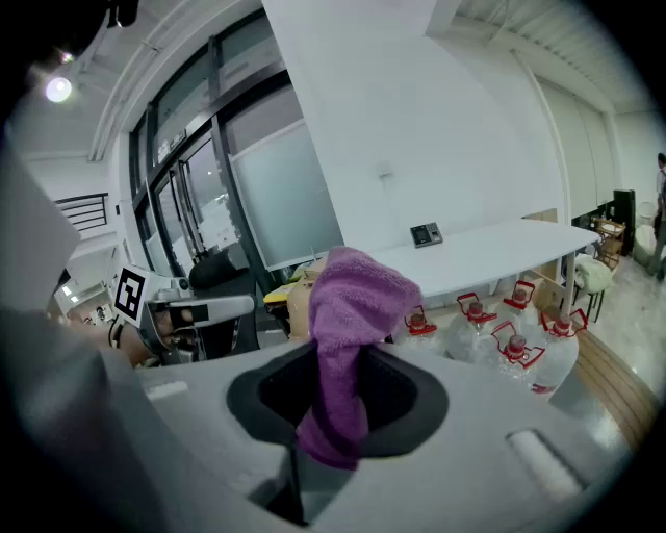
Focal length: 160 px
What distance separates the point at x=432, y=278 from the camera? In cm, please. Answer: 48.1 cm or so.
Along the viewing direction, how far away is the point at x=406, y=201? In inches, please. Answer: I'd say 36.5 in.
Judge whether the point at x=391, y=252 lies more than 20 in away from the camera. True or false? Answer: True
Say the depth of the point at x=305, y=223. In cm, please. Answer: Estimated at 141.8 cm.
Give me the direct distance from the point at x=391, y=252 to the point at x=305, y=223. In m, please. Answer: Approximately 0.849 m.
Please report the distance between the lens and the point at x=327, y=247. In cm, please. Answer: I'd say 144.2 cm.
